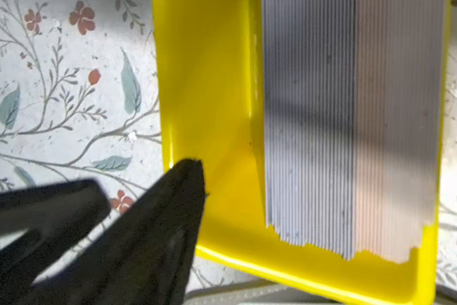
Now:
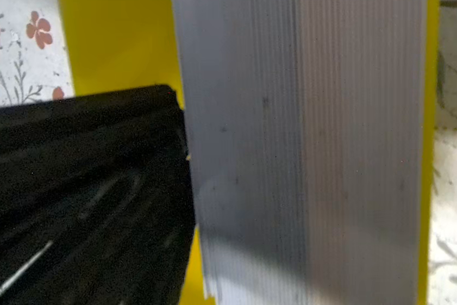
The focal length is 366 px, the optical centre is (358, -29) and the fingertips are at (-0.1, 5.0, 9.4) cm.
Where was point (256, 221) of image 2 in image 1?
[309, 152]
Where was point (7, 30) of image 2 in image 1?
[49, 17]
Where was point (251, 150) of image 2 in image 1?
[311, 96]
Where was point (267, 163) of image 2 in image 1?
[326, 105]
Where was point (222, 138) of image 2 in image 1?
[293, 88]
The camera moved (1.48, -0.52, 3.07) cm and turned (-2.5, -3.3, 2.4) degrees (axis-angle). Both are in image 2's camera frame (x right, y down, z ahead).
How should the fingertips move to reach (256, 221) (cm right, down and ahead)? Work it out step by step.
In image 1: (309, 152)
Lens distortion: small
With the camera's turn undone = (309, 152) rotated by (2.5, 3.3, -2.4) degrees = (338, 133)
Parallax in y = 133 − 221 = -88 px
Pixels from centre = 133 − (-29) = 162 px
Depth = (focal length × move down − pixels from centre × move ahead) / parallax = (366 × (-0.52) − 162 × 3.07) / (-88) = (-190.32 − 497.34) / (-88) = -687.66 / (-88) = 7.8 cm
Right of the camera ≈ -2.2 cm
Down from the camera ≈ 5.0 cm
Offset = (right, down, depth) − fingertips = (-2.2, 5.0, 7.8) − (-0.1, 5.0, 9.4) = (-2.1, 0.0, -1.6) cm
Between the fingers? maybe
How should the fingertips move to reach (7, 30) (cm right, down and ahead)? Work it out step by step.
In image 1: (49, 17)
Lens distortion: small
With the camera's turn undone = (49, 17) rotated by (2.5, 3.3, -2.4) degrees = (87, 11)
Parallax in x = 87 − 7 = 80 px
Pixels from centre = 87 − 358 = -271 px
Depth = (focal length × move right − pixels from centre × move ahead) / parallax = (366 × 1.48 − (-271) × 3.07) / 80 = (541.68 − (-831.97)) / 80 = 1373.65 / 80 = 17.2 cm
Right of the camera ≈ -16.5 cm
Down from the camera ≈ 2.6 cm
Offset = (right, down, depth) − fingertips = (-16.5, 2.6, 17.2) − (-0.1, 5.0, 9.4) = (-16.4, -2.4, 7.8) cm
Between the fingers? no
